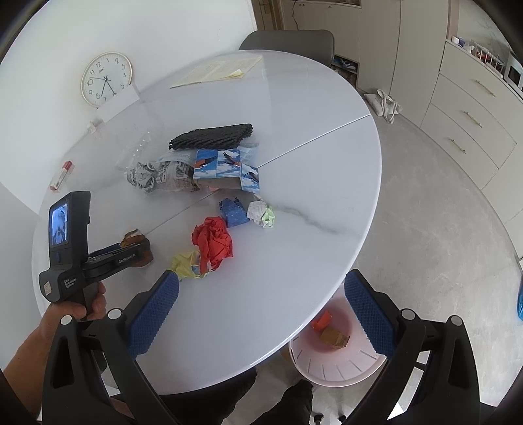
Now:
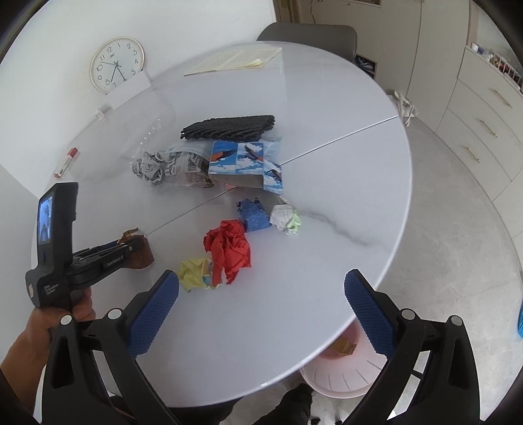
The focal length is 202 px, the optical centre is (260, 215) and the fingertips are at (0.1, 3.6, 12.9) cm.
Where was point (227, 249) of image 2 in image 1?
[210, 240]
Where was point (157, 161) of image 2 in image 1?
[149, 170]
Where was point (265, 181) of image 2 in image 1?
[242, 183]
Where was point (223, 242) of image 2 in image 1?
[207, 235]
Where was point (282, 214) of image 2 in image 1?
[257, 209]
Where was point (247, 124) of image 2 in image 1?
[226, 133]
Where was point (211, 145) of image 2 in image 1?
[195, 153]
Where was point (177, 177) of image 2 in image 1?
[168, 183]
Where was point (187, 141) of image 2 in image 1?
[175, 151]
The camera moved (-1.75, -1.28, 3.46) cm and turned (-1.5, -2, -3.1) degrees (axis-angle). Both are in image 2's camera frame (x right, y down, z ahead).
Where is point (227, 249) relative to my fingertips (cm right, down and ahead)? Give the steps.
Same point in image 1: (210, 240)
Lens distortion: small
Without the rotation = (210, 240) rotated by (1.5, 2, 3.1) degrees = (216, 232)
Shift in y = 232 - 249 = -17 px
Pixels from centre = 232 - 215 = 17 px
Depth = (focal length · move down - pixels from centre · move ahead) / shift = (202 · (-1.28) - 17 · 3.46) / (-17) = (-258.56 - 58.82) / (-17) = -317.38 / (-17) = 18.7 cm
Right of the camera ≈ -3.2 cm
Down from the camera ≈ 3.2 cm
From the fingertips = (right, down, depth) - fingertips = (-3.2, 3.2, 18.7) - (0.1, 3.6, 12.9) = (-3.3, -0.4, 5.8) cm
Between the fingers? no
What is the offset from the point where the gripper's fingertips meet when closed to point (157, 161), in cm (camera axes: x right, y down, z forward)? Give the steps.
Same point in image 1: (149, 170)
Lens distortion: too large to triangulate
Depth by eye ≈ 28.7 cm
Right of the camera ≈ -16.6 cm
Down from the camera ≈ -8.8 cm
From the fingertips = (right, down, depth) - fingertips = (-16.6, -8.8, 28.7) - (0.1, 3.6, 12.9) = (-16.7, -12.4, 15.8) cm
Between the fingers? no
